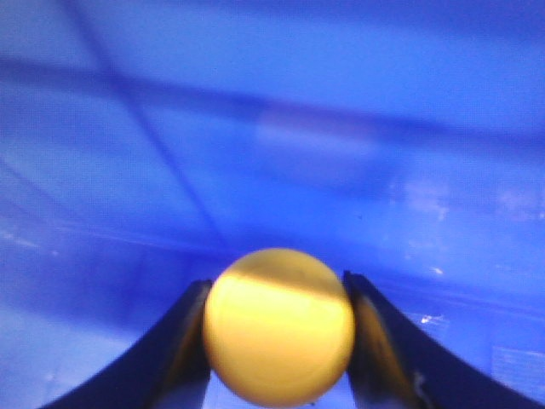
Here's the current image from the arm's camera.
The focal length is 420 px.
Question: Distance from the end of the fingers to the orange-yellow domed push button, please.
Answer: About 1.1 cm

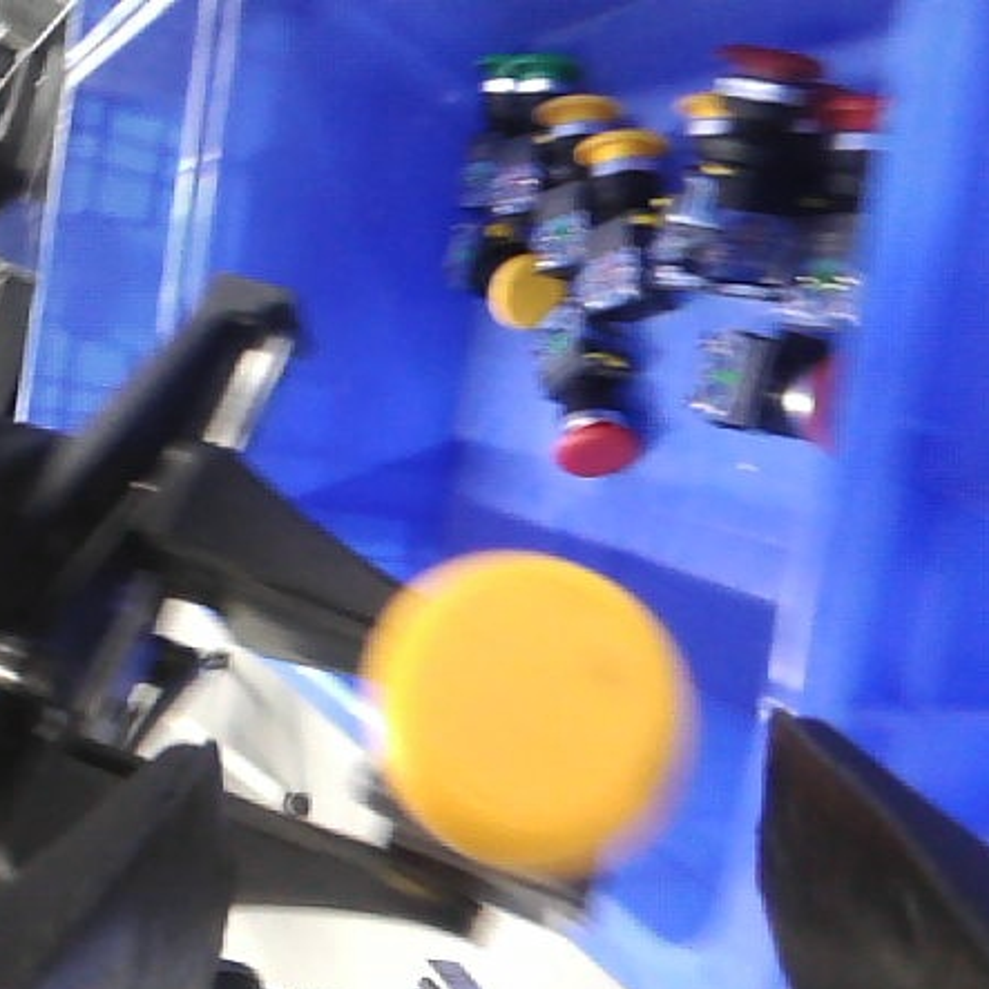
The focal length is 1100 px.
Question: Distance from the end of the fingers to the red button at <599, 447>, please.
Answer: About 36.8 cm

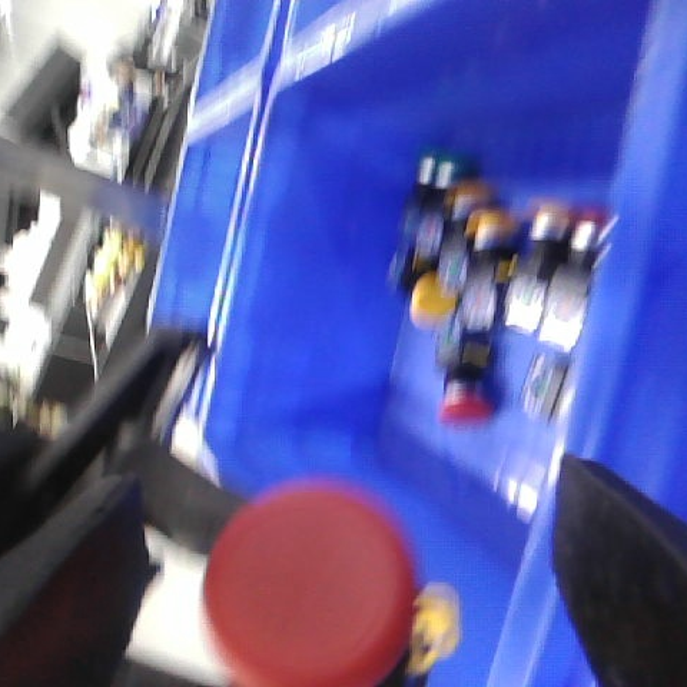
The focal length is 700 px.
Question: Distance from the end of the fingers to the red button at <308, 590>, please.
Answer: About 1.4 cm

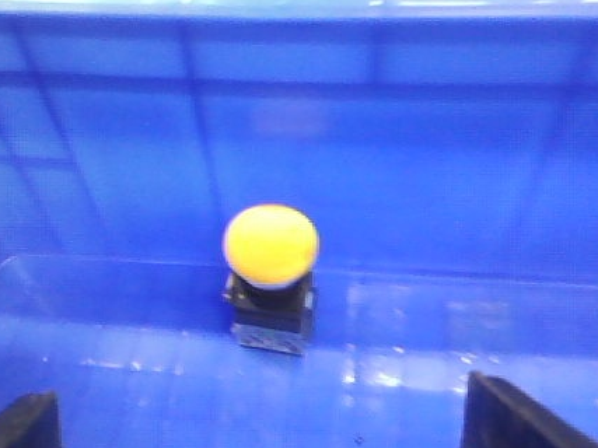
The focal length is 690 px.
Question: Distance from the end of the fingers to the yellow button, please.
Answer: About 17.1 cm

